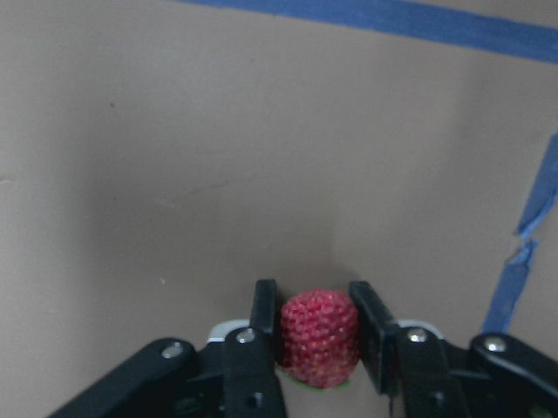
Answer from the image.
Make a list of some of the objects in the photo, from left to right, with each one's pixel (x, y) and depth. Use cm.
blue tape: [432, 23], 12.5 cm
blue tape: [514, 275], 14.8 cm

